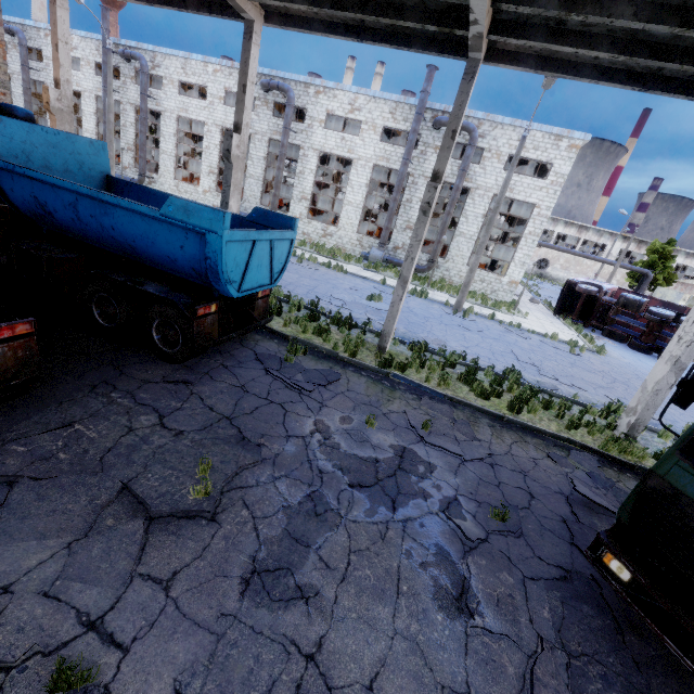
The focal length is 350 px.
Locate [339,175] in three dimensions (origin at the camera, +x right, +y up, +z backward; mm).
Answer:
(-905, 22072, -44562)

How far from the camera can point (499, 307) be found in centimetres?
2234

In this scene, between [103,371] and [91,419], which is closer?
[91,419]

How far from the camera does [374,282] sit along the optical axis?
20.6 meters

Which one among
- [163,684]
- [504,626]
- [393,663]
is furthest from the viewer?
[504,626]

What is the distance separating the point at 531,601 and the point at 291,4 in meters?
12.6

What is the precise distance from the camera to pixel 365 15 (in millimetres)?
7914

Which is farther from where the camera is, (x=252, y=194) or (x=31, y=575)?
(x=252, y=194)

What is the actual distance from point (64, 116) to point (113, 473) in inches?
545

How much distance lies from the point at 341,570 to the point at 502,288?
2571 centimetres

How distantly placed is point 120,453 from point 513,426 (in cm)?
811

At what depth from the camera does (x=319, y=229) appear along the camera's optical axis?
28844 mm

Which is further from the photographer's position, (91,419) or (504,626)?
(91,419)

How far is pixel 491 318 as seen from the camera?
62.7ft

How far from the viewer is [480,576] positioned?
4438 millimetres

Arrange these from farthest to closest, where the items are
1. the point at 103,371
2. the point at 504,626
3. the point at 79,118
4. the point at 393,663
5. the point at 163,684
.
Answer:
the point at 79,118
the point at 103,371
the point at 504,626
the point at 393,663
the point at 163,684

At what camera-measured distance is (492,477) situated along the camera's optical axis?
21.2 feet

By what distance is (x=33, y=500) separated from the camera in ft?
12.8

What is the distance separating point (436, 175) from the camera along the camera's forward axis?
895 cm

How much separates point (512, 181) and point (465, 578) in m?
25.9

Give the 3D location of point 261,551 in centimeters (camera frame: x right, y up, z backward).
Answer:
(-100, -241, -409)

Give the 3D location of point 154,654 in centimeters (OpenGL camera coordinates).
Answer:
(-167, -267, -302)

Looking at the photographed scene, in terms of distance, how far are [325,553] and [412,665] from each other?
1.37 m
